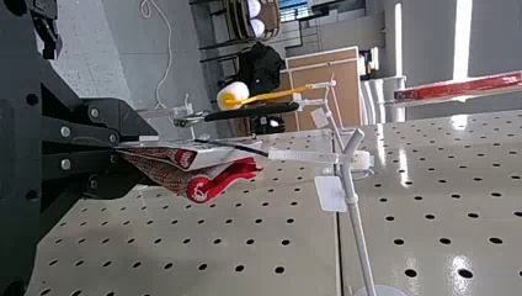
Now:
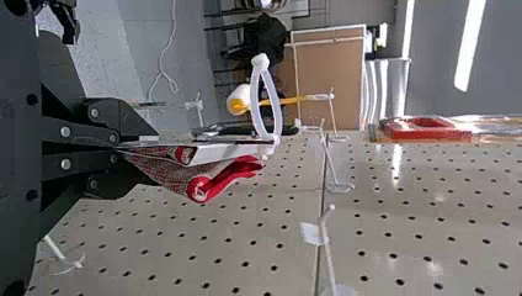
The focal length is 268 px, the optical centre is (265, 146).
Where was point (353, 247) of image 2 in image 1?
[387, 236]
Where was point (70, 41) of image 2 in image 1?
[51, 55]
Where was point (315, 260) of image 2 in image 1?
[336, 252]
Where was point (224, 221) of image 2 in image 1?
[214, 221]
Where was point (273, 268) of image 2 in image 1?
[279, 270]
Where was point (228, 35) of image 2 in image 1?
[224, 66]
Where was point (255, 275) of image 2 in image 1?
[256, 280]
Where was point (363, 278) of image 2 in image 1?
[409, 272]
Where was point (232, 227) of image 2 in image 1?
[223, 227]
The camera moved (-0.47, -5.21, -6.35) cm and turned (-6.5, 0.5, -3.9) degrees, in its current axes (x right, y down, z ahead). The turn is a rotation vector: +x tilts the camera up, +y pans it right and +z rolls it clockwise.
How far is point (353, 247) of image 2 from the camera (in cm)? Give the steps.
In image 1: (387, 236)
Lens distortion: small
Without the rotation = (387, 236) rotated by (6.5, -0.5, 3.9) degrees = (375, 211)
Disparity in y = 211 - 247 = -36 px
Pixels from centre = 211 - 146 = 65 px
Depth = (focal length × move down - pixels from centre × move ahead) / disparity = (268 × (-5.21) - 65 × (-6.35)) / (-36) = (-1396.28 - (-412.75)) / (-36) = -983.53 / (-36) = 27.3 cm
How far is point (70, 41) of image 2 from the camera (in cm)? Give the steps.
In image 1: (51, 55)
Lens distortion: small
Without the rotation = (51, 55) rotated by (6.5, -0.5, 3.9) degrees = (44, 3)
Disparity in y = 3 - 41 = -38 px
Pixels from centre = 3 - 146 = -143 px
Depth = (focal length × move down - pixels from centre × move ahead) / disparity = (268 × (-5.21) - (-143) × (-6.35)) / (-38) = (-1396.28 - 908.05) / (-38) = -2304.33 / (-38) = 60.6 cm
